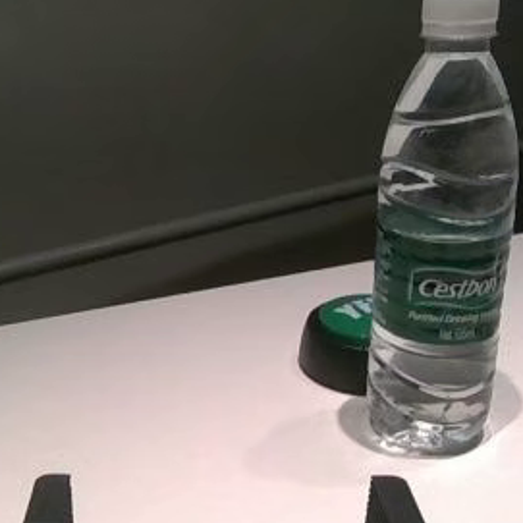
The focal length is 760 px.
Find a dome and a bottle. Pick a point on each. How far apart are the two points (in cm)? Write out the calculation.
Dome: pixel (342, 340), depth ≈ 47.0 cm
Bottle: pixel (448, 226), depth ≈ 35.8 cm
Offset across the image ≈ 6.7 cm
Depth offset = 47.0 − 35.8 = 11.2 cm
Straight-line distance = √(offset across the image² + depth offset²) = √(6.7² + 11.2²) = 13.1 cm
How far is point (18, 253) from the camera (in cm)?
104.2
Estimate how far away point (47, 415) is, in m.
0.476
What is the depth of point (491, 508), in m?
0.369
